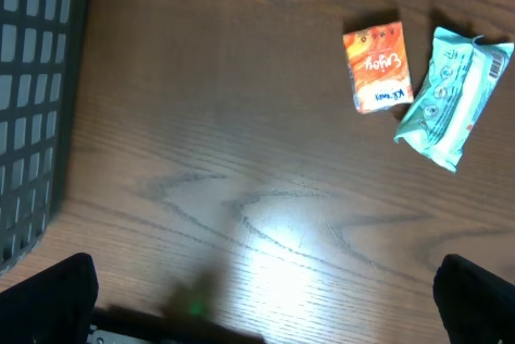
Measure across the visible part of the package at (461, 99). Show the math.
Real span ≈ 5.6 cm
Opposite edges: (424, 85), (483, 107)
Apparent span = √((483 − 424)² + (107 − 85)²) = 63 px
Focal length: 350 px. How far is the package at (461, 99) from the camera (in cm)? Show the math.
Distance from the camera = focal length × real span ÷ apparent span = 350 × 5.6 ÷ 63 = 31.1 cm
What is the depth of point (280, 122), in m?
0.368
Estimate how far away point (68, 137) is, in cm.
39.0
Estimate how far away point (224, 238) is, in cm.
39.8
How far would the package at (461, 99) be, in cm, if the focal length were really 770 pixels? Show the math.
Distance from the camera = focal length × real span ÷ apparent span = 770 × 5.6 ÷ 63 = 68.4 cm
